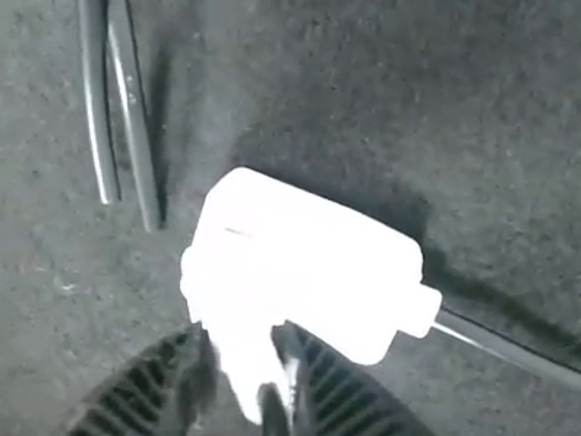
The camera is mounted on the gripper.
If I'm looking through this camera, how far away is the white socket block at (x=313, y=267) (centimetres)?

14.4 cm.

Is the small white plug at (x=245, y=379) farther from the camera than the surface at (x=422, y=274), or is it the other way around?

My answer is the surface at (x=422, y=274).

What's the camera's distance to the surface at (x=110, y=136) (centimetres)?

Depth: 15.4 cm.

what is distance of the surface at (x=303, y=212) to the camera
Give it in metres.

It's roughly 0.148 m from the lens.

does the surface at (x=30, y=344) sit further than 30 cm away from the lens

No

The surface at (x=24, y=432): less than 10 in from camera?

Yes

